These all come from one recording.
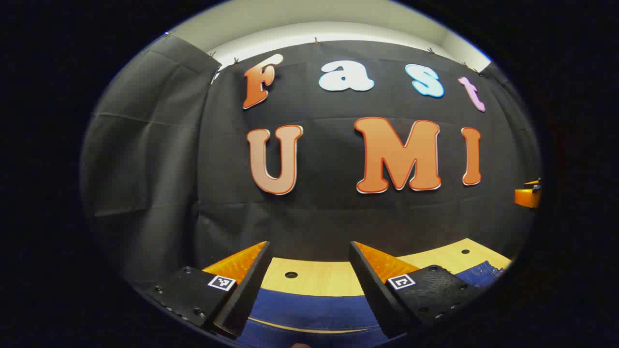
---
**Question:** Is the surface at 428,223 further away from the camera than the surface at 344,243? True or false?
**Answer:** false

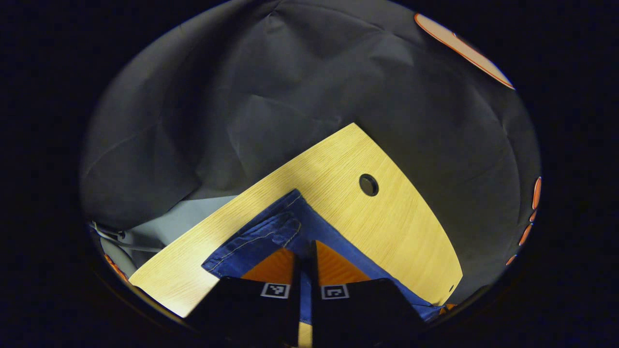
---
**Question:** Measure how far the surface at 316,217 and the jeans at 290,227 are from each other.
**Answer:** Around 5.2 centimetres.

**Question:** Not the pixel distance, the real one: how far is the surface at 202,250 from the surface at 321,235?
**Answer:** Estimated: 20.4 centimetres.

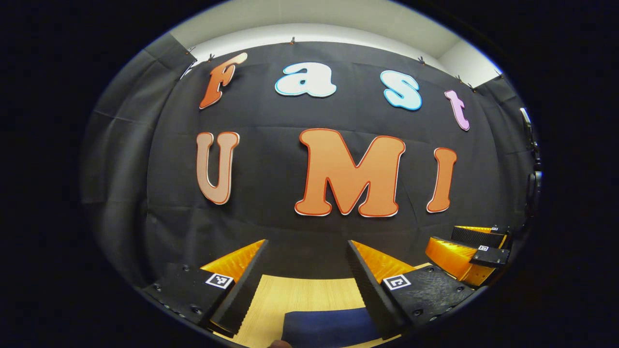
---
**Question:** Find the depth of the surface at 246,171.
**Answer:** Roughly 25.9 centimetres.

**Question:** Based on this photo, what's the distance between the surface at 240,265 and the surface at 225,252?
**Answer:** 28.2 centimetres or so.

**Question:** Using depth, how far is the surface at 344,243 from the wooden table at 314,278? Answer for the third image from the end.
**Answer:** That's roughly 22.4 centimetres.

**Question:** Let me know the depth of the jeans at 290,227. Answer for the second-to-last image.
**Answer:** Depth: 23.9 centimetres.

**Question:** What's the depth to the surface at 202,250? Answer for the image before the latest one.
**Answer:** About 17.0 centimetres.

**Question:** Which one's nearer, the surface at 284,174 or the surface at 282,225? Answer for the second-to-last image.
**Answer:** The closer one is the surface at 282,225.

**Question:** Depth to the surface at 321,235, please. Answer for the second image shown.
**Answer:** The surface at 321,235 sits about 25.2 centimetres away.

